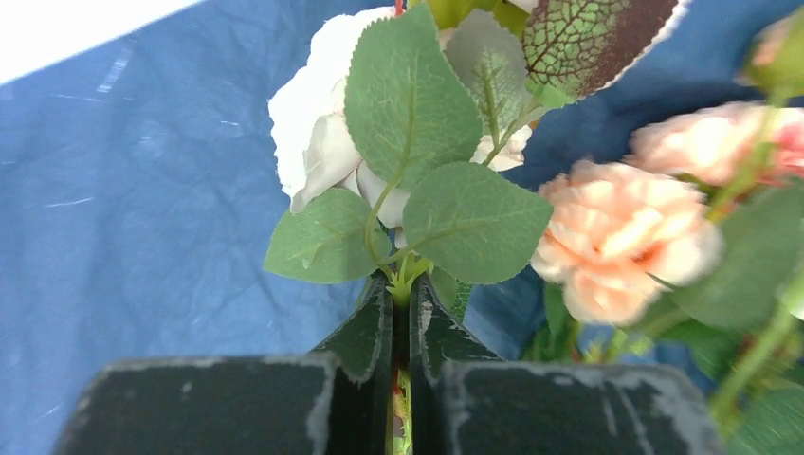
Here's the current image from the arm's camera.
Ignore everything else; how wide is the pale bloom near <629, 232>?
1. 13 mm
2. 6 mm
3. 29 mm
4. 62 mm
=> 4
